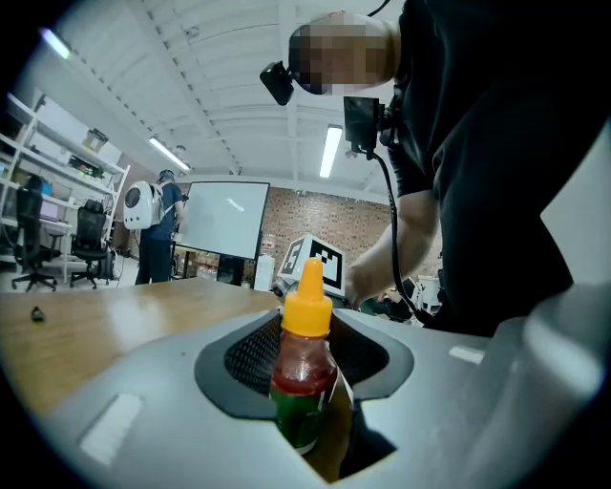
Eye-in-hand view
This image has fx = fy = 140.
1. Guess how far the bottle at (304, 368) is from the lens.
About 7.2 centimeters
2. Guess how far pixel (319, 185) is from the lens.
About 341.6 centimeters
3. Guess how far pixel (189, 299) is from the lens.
About 36.1 centimeters
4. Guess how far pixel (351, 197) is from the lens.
About 338.7 centimeters
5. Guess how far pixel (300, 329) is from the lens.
About 7.9 centimeters
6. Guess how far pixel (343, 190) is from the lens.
About 341.3 centimeters
